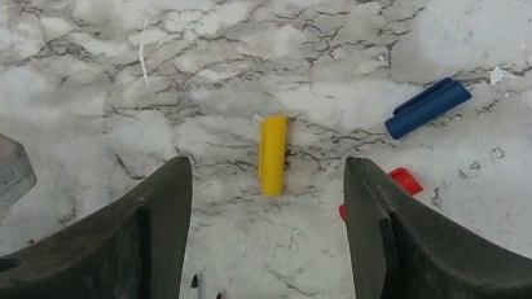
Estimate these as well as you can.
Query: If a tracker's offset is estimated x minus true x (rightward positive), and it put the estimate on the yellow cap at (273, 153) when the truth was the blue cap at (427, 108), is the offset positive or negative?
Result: Negative.
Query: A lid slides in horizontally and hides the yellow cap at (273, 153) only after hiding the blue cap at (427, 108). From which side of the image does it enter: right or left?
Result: Right.
